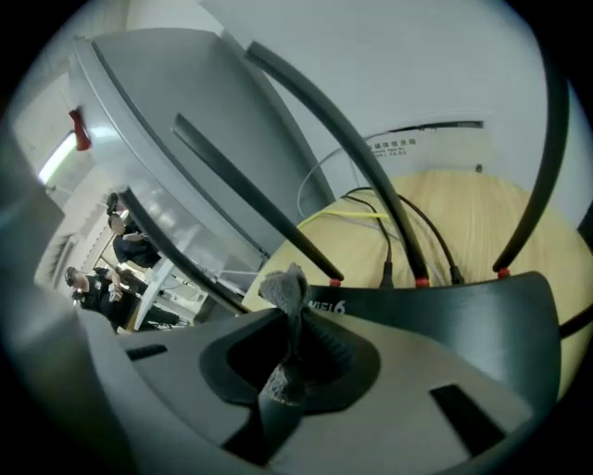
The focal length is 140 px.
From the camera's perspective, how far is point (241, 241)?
29.8cm

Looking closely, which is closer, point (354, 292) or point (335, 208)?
point (354, 292)

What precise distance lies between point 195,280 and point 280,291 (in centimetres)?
6.3

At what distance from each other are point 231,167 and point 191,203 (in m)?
0.200

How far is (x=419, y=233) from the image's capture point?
151mm

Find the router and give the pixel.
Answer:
(445, 310)

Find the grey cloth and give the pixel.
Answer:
(285,289)

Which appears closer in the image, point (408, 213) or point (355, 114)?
point (408, 213)

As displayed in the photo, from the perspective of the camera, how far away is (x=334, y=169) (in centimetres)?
36.5

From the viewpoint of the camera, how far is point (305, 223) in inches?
11.68

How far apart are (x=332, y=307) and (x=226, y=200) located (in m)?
0.274

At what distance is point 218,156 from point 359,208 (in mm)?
236

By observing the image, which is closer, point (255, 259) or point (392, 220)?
point (392, 220)

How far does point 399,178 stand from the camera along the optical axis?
0.241m

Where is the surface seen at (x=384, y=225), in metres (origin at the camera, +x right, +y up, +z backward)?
(0.132, 0.015, -0.186)

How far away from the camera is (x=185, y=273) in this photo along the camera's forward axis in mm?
80

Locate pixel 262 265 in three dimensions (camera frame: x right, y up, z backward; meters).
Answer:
(-0.086, -0.076, -0.349)

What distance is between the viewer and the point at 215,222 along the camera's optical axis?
0.813ft

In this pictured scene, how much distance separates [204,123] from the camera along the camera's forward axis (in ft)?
0.776
